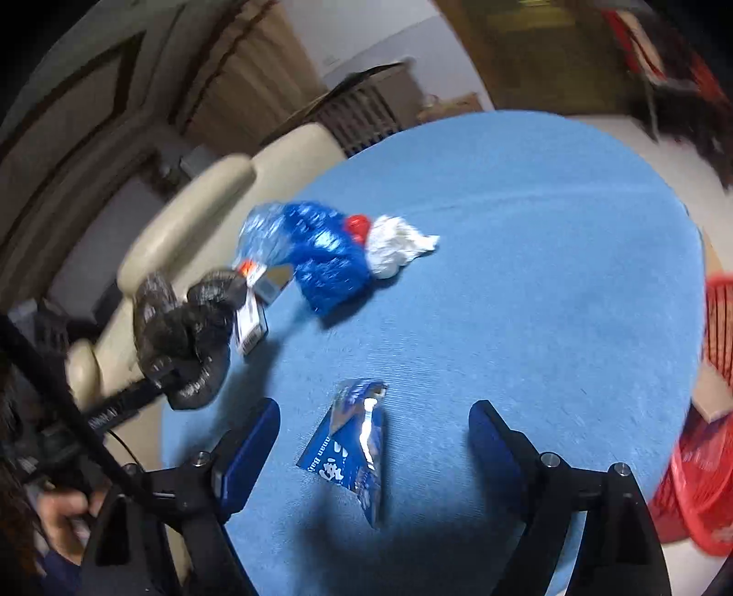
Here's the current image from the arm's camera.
the spot at pixel 204,165 depth (from camera): 133.0 inches
the spot at pixel 456,437 depth (from camera): 5.3 inches
the spot at pixel 225,241 depth (from camera): 27.4 inches
the spot at pixel 449,370 depth (from camera): 6.5 inches
the spot at pixel 421,389 depth (from camera): 6.6 inches
